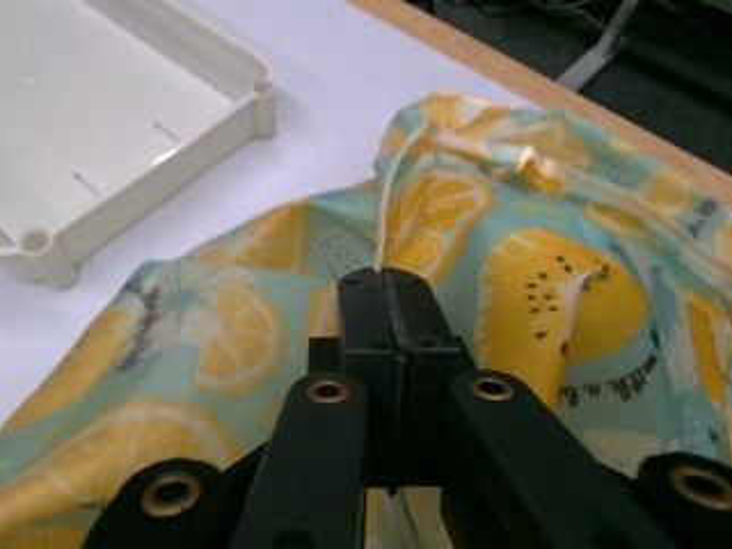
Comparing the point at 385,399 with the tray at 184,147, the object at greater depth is the tray at 184,147.
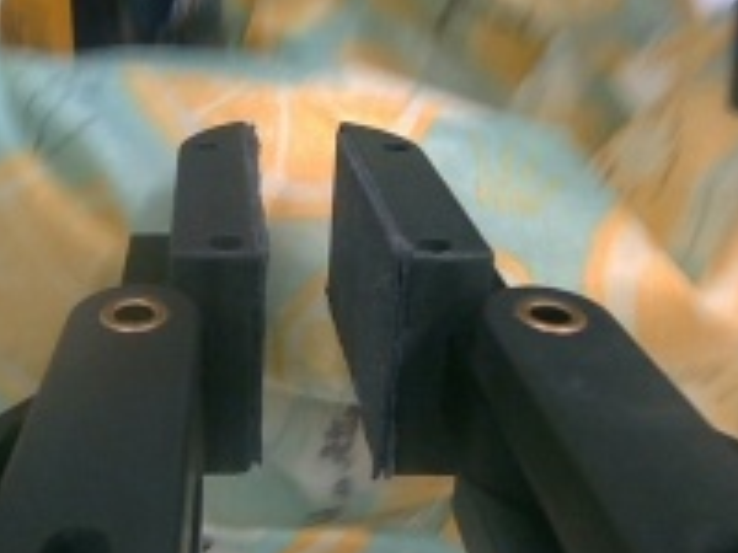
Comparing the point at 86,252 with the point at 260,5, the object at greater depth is the point at 260,5.
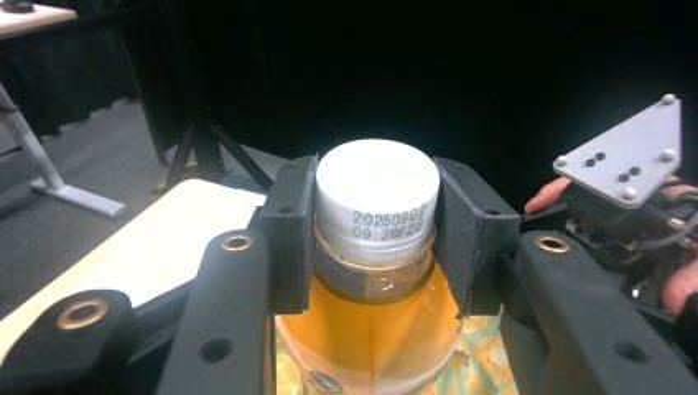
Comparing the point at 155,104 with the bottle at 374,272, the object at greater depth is the point at 155,104.
